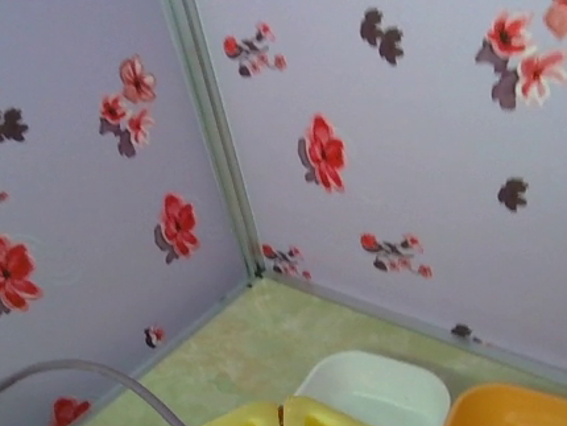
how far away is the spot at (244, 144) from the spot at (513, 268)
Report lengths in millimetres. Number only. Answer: 448
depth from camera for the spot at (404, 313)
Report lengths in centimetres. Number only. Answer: 78.0
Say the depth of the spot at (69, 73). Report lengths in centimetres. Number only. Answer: 67.4
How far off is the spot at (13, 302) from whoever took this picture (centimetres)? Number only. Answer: 67.4
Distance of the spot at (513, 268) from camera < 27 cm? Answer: no
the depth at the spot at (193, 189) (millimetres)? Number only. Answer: 858
